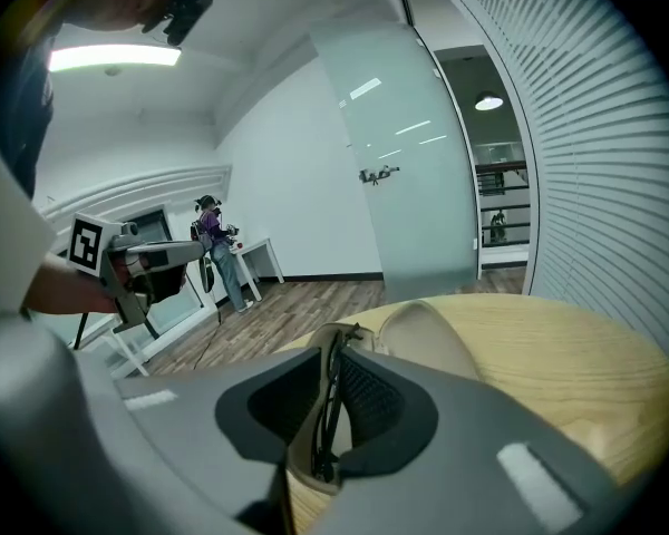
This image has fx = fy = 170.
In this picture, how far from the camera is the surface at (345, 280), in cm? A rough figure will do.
About 205 centimetres
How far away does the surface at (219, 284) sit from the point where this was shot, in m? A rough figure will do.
About 2.38 metres
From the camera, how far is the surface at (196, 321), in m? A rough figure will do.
About 1.99 metres
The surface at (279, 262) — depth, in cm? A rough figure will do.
About 248 centimetres
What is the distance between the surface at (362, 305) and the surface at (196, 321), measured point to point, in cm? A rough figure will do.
About 237 centimetres
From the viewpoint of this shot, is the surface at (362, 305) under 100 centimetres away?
Nope
